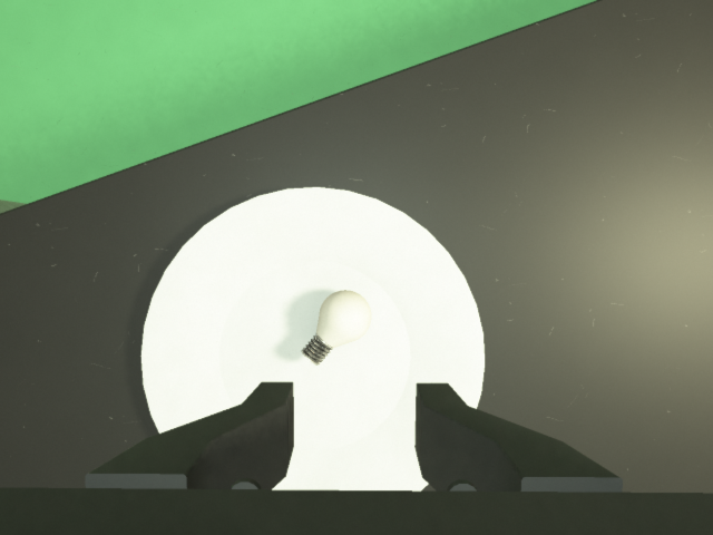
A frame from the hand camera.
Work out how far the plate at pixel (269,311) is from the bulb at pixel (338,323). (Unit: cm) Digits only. 6.3
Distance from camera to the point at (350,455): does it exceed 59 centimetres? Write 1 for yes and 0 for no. 0
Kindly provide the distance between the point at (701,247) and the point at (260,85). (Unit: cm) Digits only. 98.9
